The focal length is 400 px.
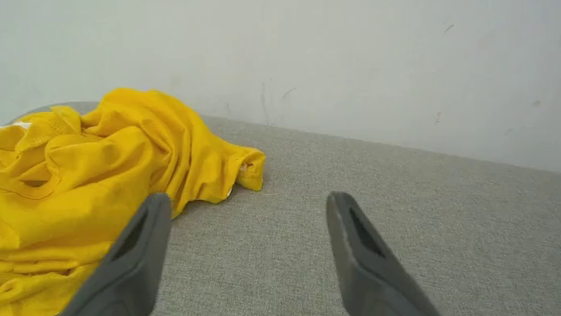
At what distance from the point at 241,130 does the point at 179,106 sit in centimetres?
10.2

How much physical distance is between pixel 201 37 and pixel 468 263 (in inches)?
18.12

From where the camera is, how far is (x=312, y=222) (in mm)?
320

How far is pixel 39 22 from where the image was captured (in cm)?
60.4

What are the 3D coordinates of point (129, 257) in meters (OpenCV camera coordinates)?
(-0.031, 0.020, 0.081)

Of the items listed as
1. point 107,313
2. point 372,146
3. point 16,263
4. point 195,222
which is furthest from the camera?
point 372,146

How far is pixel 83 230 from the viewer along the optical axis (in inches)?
9.59

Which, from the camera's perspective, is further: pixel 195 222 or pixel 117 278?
pixel 195 222

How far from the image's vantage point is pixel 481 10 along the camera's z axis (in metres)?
0.523

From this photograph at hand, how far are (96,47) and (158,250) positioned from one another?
24.34 inches

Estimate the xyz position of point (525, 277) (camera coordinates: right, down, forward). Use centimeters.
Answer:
(17.6, 8.6, 29.7)

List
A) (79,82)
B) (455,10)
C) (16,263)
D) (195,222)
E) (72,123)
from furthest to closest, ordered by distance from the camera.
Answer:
(79,82)
(455,10)
(72,123)
(195,222)
(16,263)

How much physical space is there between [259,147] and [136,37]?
1.020 feet

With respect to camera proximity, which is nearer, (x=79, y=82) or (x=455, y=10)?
(x=455, y=10)

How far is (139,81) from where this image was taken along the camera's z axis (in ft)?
2.094

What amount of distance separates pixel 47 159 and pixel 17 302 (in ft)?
0.300

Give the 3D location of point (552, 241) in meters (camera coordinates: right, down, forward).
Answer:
(0.226, 0.069, 0.342)

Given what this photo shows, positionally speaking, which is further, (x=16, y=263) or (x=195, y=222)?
(x=195, y=222)

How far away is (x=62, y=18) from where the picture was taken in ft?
1.957

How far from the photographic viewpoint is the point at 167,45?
60.1cm

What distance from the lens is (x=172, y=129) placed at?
34.4 cm

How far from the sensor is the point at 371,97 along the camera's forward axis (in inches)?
23.83

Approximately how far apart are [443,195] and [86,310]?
365 millimetres
